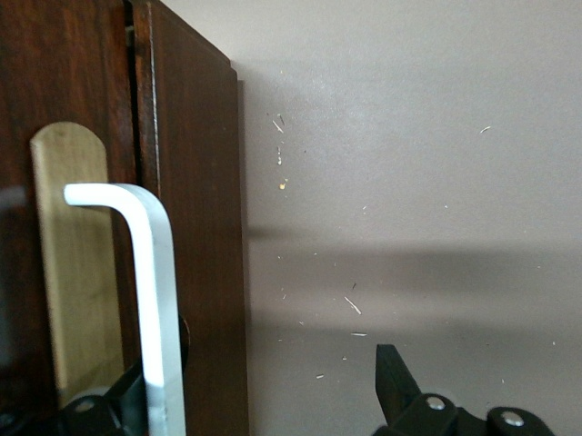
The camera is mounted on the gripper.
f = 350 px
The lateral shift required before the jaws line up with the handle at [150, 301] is 0.036 m left.
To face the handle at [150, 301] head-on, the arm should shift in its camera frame up.
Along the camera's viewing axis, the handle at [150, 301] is 0.114 m out.
